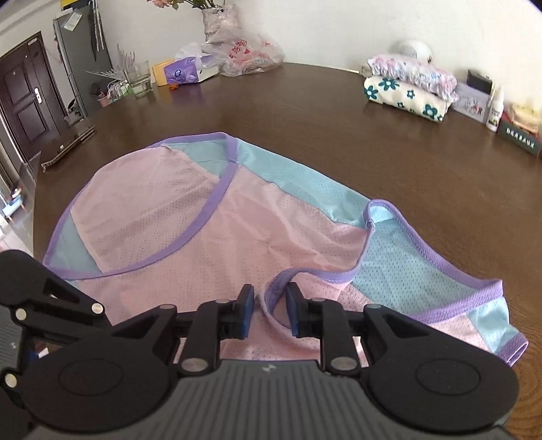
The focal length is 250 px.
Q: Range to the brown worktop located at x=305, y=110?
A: Estimated at 39.6 cm.
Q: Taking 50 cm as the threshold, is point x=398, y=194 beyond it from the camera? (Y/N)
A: N.
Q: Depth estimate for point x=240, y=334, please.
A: 8.8 cm, roughly.
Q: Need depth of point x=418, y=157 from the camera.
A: About 27.9 cm from the camera.
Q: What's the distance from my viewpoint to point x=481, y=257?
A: It's 16.9 cm away.
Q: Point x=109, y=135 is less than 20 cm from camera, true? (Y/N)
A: N.
